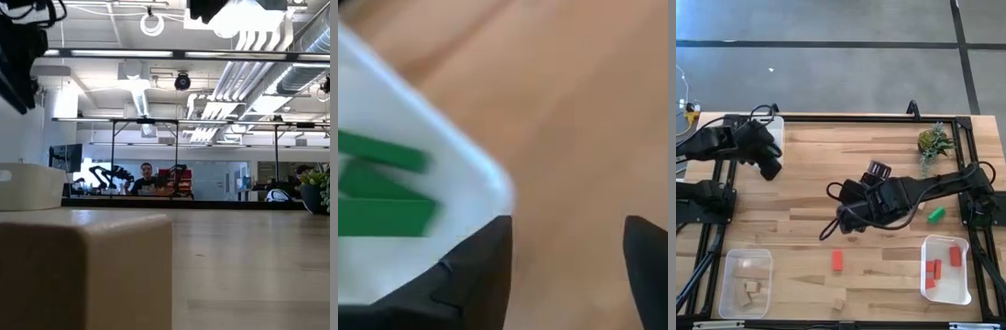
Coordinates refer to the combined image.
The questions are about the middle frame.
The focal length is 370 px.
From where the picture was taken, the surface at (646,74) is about 0.290 m away.
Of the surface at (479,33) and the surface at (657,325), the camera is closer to the surface at (657,325).
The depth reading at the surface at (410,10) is 0.311 m.
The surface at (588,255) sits 0.266 m from the camera.
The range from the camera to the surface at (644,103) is 0.286 m.
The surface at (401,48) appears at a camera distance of 0.305 m.
